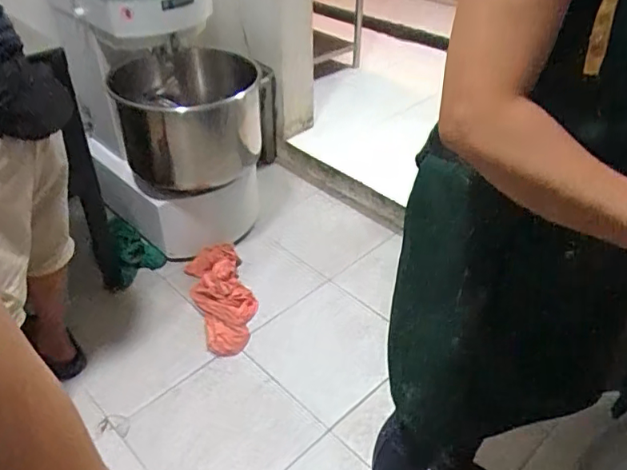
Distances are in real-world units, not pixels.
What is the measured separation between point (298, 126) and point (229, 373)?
4.023ft

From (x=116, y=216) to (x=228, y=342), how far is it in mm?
730

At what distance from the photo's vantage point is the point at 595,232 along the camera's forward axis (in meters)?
0.531

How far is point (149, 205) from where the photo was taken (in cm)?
192.5

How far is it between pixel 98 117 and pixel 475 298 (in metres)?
1.527

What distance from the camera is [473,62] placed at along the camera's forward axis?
17.17 inches

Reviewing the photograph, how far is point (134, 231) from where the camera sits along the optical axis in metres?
2.004

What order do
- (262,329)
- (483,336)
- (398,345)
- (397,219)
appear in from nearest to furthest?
(483,336)
(398,345)
(262,329)
(397,219)

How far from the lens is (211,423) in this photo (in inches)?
57.58

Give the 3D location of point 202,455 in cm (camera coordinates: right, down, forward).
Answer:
(-27.7, 55.2, 139.3)

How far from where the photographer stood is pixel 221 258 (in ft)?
5.977

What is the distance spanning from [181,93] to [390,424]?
1411mm

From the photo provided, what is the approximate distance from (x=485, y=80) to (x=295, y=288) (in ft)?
4.501

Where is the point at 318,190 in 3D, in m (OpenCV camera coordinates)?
(0.021, -0.178, 2.236)

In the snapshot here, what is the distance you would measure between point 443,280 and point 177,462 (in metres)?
0.932

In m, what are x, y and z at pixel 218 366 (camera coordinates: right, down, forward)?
(-0.270, 0.375, 1.587)

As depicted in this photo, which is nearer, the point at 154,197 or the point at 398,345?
the point at 398,345

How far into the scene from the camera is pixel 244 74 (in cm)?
195.9

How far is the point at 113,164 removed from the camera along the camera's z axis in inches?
75.61

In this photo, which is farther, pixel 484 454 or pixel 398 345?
pixel 484 454

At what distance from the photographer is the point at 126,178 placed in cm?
186.5

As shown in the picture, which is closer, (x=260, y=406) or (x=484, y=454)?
(x=484, y=454)

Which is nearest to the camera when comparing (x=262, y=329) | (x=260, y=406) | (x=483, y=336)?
(x=483, y=336)
